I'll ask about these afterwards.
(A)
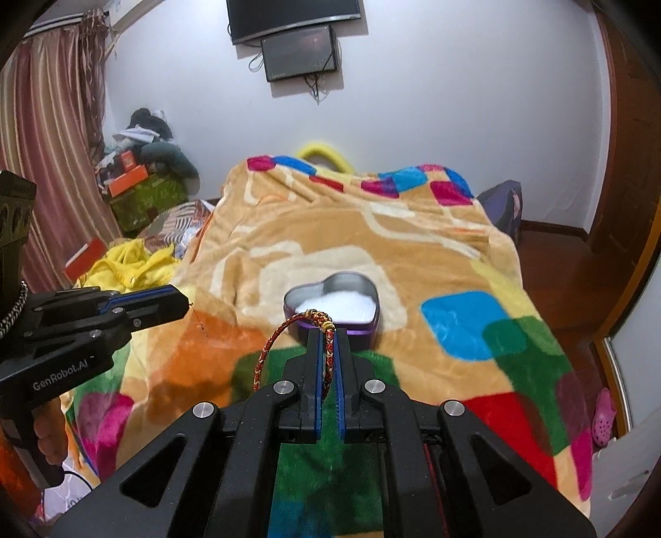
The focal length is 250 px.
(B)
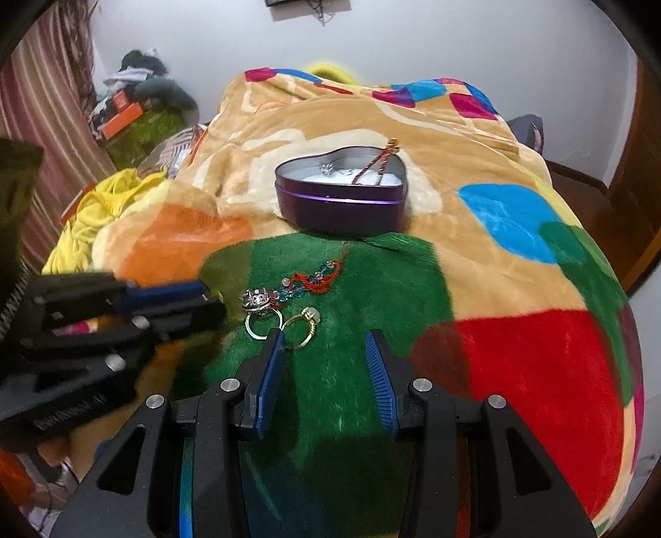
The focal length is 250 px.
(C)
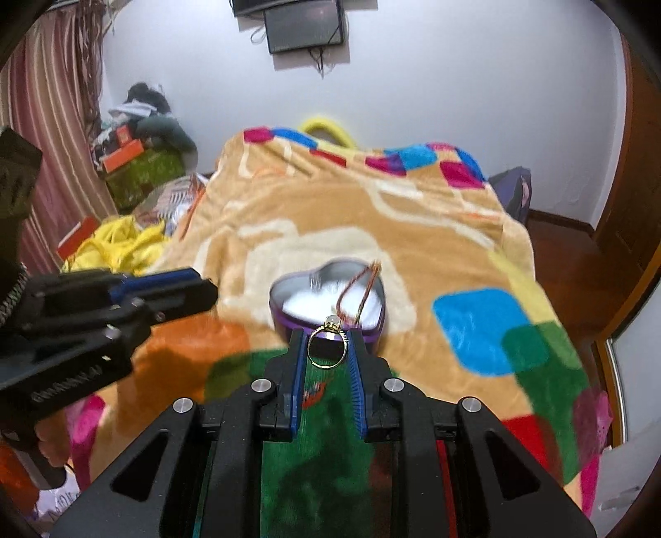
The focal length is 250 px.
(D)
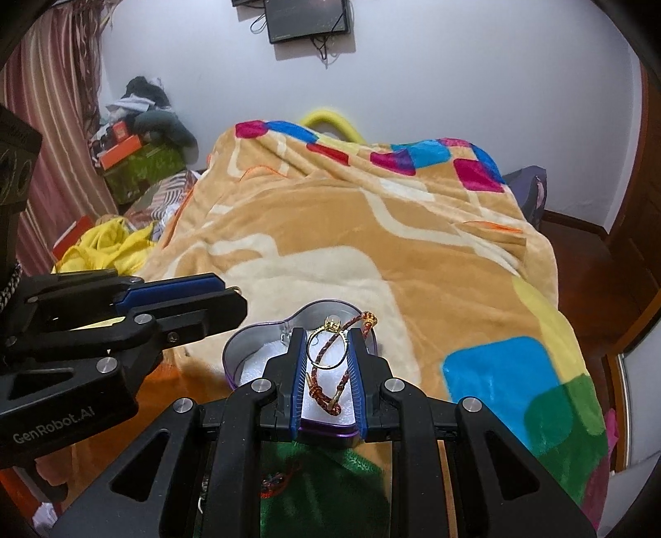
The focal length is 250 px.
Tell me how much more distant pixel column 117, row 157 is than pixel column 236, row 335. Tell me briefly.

Around 83.2 cm deeper.

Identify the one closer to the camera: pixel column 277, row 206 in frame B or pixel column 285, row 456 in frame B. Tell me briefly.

Pixel column 285, row 456 in frame B is nearer the lens.

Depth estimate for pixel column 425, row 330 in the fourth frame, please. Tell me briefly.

Pixel column 425, row 330 in the fourth frame sits about 18.3 cm away.

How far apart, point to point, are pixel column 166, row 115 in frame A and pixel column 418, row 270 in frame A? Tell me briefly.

My estimate is 191.2 cm.

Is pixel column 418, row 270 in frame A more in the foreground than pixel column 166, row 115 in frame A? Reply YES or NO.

YES.

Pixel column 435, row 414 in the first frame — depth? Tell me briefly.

Approximately 6.6 cm.

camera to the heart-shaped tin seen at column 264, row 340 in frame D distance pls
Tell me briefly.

Close to 17.0 cm.

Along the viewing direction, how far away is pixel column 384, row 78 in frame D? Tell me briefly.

92.6 cm or so.

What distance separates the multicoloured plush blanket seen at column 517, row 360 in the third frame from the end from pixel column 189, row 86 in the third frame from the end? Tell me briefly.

I get 190.9 cm.

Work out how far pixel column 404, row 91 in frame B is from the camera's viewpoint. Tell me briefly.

About 53.8 cm.

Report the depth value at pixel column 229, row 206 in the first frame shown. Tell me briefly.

The camera is 64.8 cm from pixel column 229, row 206 in the first frame shown.

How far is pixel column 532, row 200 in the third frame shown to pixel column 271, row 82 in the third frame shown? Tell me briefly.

That's roughly 174.1 cm.

